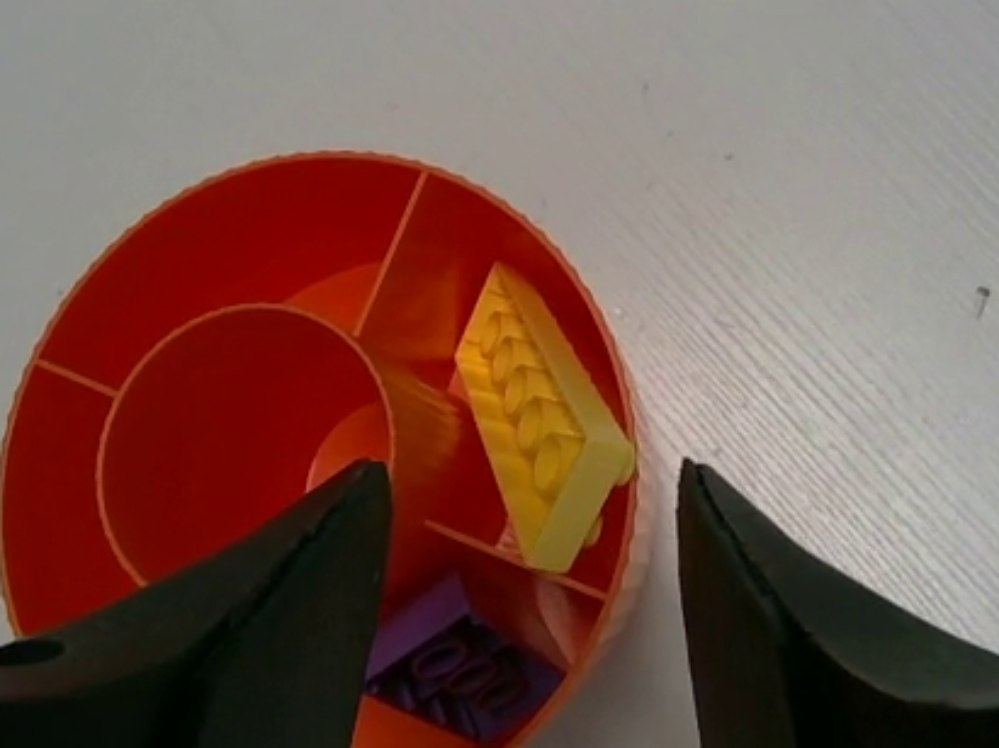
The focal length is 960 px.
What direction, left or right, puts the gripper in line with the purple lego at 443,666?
left
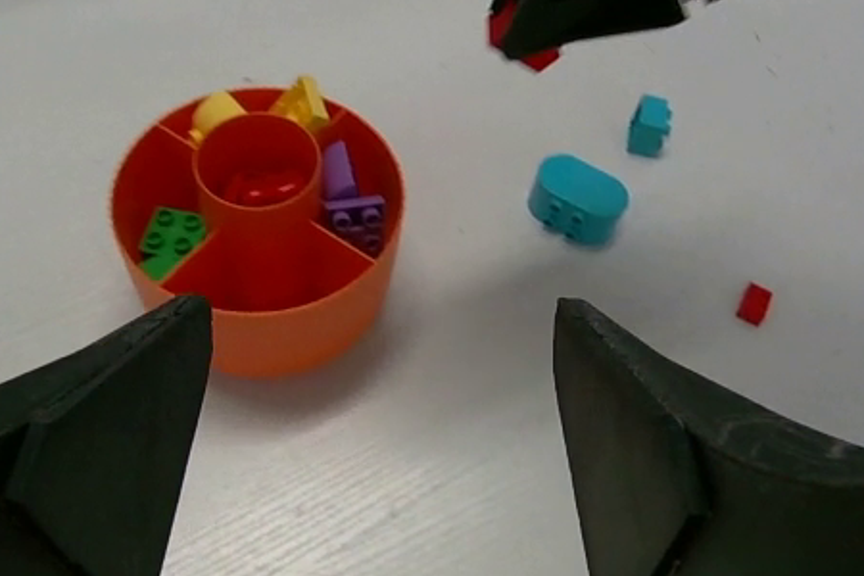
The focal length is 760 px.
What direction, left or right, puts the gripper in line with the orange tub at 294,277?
left
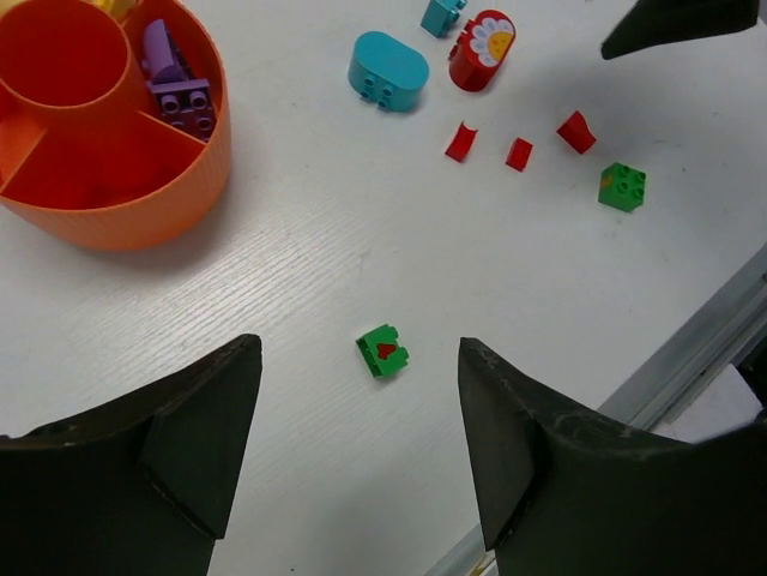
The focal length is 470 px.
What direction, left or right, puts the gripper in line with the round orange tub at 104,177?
left
